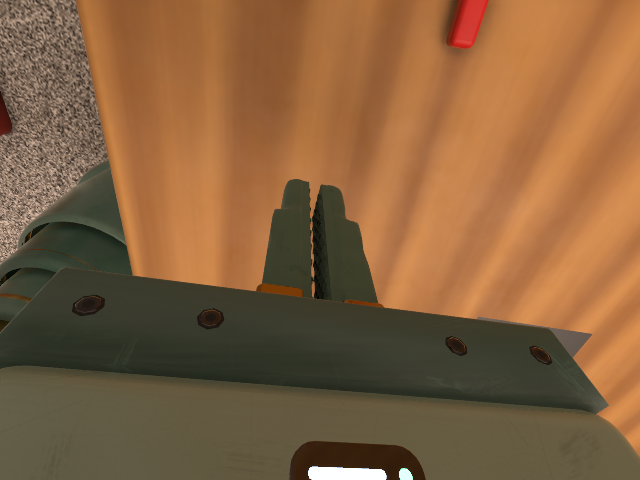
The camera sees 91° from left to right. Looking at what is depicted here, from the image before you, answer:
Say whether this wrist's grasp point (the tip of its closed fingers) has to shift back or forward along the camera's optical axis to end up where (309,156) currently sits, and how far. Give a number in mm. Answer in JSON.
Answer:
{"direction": "forward", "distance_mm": 41}

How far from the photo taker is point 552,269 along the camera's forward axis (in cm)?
22.3

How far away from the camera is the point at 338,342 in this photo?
2.37 inches

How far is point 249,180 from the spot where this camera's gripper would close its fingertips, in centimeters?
6.9

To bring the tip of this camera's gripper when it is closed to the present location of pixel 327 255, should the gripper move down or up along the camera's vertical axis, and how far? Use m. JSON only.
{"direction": "down", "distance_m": 0.024}

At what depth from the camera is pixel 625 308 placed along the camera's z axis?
0.775ft

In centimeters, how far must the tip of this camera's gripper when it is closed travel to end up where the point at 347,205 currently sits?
6.1

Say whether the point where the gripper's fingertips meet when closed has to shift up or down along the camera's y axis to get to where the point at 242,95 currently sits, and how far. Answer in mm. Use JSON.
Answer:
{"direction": "up", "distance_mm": 63}

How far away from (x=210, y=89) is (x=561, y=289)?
27.5 cm

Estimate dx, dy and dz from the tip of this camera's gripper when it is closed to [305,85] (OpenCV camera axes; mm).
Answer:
(-4, -66, 21)

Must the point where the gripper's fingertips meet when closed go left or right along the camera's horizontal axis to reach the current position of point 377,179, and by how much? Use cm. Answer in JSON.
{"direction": "right", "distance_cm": 4.1}

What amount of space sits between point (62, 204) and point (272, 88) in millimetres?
677

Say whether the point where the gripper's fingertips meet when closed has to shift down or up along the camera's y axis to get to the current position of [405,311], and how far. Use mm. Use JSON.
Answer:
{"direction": "down", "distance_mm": 35}

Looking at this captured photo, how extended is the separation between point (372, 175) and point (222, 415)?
0.172m

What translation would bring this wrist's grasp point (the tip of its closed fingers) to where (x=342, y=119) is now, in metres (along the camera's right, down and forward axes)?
(0.017, -0.051, 0.029)

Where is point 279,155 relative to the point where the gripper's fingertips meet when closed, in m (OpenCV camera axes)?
(-0.021, -0.033, 0.042)

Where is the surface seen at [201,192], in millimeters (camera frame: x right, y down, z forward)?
(-79, -32, 209)

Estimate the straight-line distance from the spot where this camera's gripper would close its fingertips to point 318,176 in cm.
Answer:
5.2

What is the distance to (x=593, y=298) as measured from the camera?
0.234 metres

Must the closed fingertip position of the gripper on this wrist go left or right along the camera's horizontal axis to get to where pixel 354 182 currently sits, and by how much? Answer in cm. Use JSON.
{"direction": "right", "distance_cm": 2.6}
